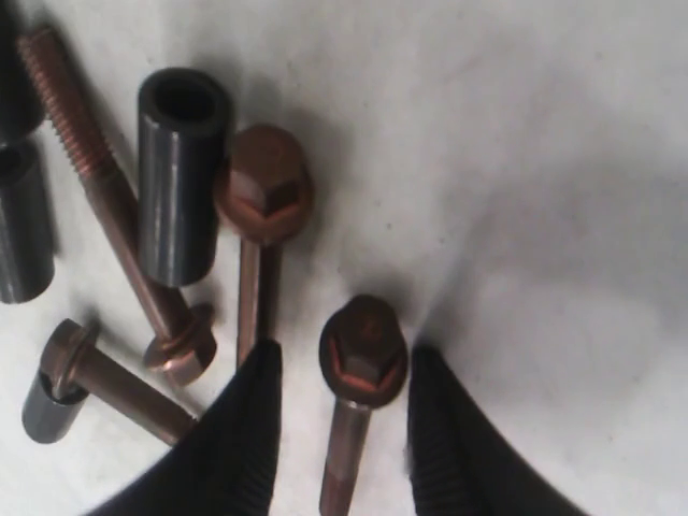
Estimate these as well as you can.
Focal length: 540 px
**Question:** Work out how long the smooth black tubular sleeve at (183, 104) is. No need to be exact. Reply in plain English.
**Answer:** Probably 0.04 metres.

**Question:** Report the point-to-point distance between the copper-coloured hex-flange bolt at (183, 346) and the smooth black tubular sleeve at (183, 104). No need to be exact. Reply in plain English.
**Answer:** The distance is about 0.06 metres.

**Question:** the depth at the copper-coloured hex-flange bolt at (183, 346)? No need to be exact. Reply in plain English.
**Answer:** 0.12 metres.

